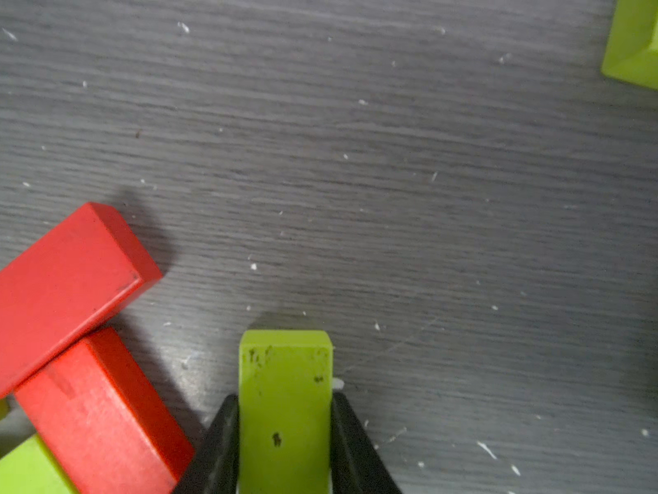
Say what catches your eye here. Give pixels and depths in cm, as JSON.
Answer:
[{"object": "red blocks", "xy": [49, 294], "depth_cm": 7.1}, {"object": "lime green block", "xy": [284, 367], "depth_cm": 8.4}]

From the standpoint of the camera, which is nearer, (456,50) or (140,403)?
(140,403)

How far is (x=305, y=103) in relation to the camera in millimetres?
97

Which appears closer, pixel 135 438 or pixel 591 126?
pixel 135 438

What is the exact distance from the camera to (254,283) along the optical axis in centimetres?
9.5

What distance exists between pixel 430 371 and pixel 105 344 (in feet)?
0.365

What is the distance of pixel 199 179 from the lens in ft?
0.300

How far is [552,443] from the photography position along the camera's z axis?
11.3 cm

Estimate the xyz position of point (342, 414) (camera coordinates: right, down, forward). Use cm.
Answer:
(0.3, 4.5, 8.1)

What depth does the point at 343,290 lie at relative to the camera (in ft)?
0.327

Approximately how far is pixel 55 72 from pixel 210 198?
0.068 metres

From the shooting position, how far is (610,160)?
4.51 inches

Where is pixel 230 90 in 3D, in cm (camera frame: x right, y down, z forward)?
(-3.5, -5.1, 9.3)

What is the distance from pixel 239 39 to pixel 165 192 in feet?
0.185

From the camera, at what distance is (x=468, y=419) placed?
0.353ft

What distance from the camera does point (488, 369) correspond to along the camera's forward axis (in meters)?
0.108

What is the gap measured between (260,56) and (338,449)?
0.119 meters
